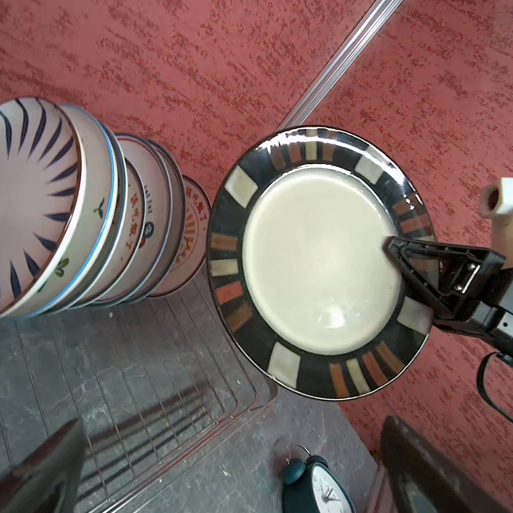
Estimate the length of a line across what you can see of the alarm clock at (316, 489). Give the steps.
Physical span ≈ 9.2 cm
Opposite edges: (282, 489), (344, 489)
Span in the image = 344 − 282 = 62 px
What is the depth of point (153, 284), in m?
0.344
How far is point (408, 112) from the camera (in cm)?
67.2
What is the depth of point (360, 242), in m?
0.286
